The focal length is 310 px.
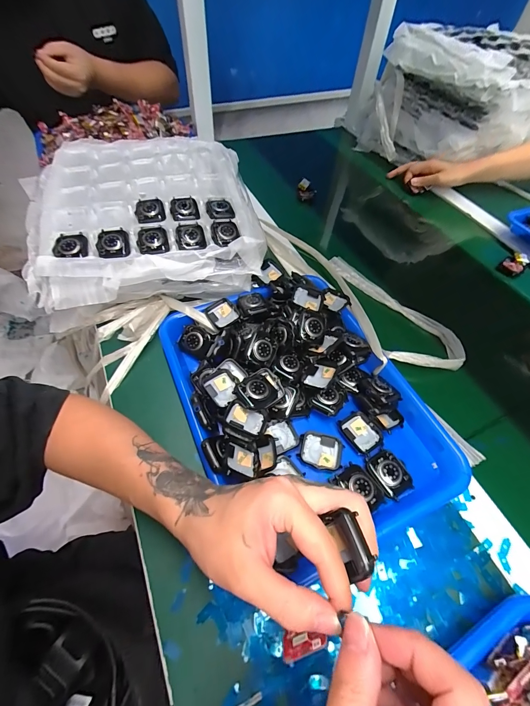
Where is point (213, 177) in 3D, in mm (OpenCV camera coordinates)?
(-82, -280, 495)

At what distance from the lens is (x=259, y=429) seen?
1.075 feet

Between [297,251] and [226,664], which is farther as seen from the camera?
[297,251]

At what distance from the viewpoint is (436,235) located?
0.792 metres

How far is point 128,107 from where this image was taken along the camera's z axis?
64.8cm

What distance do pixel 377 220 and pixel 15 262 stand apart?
149.1 centimetres

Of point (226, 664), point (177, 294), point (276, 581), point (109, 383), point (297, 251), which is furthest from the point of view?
point (297, 251)

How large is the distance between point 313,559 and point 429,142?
817 millimetres

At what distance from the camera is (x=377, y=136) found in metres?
0.752

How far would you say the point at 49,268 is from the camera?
36.7 centimetres

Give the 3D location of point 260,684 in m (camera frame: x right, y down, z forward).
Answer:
(-0.004, 0.262, 0.244)

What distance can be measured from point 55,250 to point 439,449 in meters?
0.509

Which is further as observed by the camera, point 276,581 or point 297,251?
point 297,251

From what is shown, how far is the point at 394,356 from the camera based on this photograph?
40.5 centimetres

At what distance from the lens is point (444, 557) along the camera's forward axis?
0.964 ft

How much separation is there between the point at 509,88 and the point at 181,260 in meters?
0.653

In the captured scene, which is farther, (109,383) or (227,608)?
(109,383)

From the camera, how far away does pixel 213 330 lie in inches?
16.02

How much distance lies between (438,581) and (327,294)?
13.30 inches

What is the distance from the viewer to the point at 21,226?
125.6 cm

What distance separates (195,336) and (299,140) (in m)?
0.816

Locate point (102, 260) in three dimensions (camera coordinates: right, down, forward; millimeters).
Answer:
(-201, -114, 382)

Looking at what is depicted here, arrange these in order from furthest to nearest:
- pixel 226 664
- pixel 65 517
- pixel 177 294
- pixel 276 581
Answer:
pixel 65 517 → pixel 177 294 → pixel 226 664 → pixel 276 581
